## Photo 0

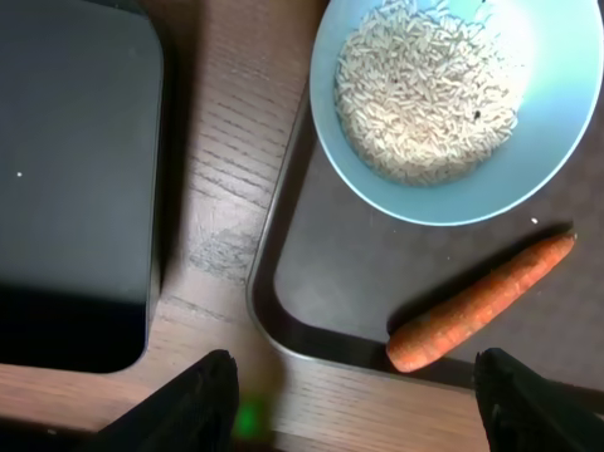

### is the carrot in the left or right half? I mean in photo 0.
Right.

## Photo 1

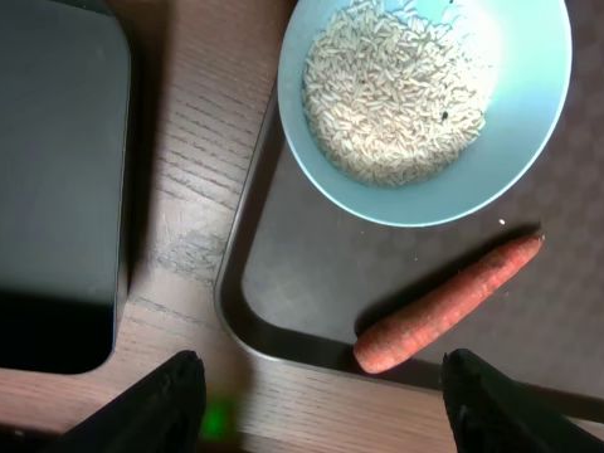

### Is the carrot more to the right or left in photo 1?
Right.

